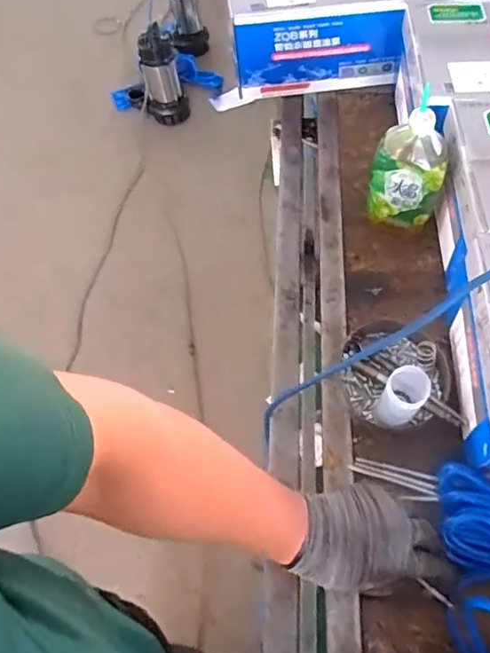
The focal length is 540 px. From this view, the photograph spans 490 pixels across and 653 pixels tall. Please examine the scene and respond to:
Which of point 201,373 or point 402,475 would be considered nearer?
point 402,475

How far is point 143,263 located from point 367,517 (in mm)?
1467

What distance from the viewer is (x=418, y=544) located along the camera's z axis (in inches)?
22.50

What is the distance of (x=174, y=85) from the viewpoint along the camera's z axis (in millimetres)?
1824

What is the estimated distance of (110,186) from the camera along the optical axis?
7.418 ft

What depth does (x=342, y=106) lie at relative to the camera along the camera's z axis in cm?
95.2

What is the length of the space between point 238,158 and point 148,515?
165.7cm

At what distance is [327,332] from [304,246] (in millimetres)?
151

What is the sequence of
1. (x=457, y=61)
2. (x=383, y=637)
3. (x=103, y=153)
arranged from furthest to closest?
(x=103, y=153) → (x=457, y=61) → (x=383, y=637)

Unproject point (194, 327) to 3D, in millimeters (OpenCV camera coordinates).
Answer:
(-151, -7, 1737)

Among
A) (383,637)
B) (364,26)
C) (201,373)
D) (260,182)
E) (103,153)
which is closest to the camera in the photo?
(383,637)

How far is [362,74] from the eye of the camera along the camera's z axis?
2.990 ft

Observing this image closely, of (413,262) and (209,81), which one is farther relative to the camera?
(209,81)

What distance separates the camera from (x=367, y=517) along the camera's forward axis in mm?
564

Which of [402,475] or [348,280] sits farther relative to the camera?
[348,280]

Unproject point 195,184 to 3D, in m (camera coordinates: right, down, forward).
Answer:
(-0.175, -0.516, 1.913)

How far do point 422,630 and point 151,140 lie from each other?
72.68 inches

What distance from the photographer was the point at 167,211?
191.4 centimetres

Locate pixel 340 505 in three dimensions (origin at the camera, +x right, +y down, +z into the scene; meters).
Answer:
(0.100, 0.178, 0.585)

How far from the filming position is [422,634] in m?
0.600

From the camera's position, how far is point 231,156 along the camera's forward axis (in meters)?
1.941

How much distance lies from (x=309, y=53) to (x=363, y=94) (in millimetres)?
133

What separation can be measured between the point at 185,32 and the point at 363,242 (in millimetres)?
1803
